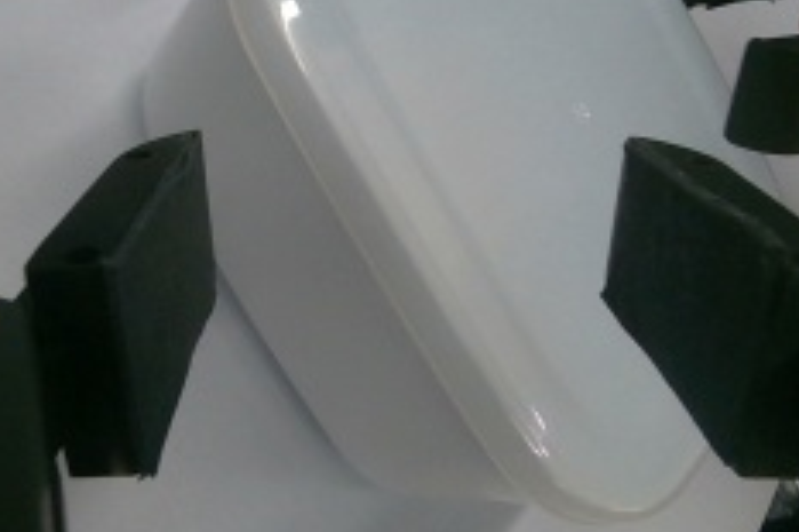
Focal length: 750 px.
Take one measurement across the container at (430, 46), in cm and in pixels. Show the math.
Real size ≈ 11.8 cm
Edge pixels: (244, 305), (703, 52)
Apparent size = √((703 - 244)² + (305 - 52)²) = 524 px
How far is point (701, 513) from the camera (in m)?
0.23
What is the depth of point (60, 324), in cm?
7.1
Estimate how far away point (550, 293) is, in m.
0.12
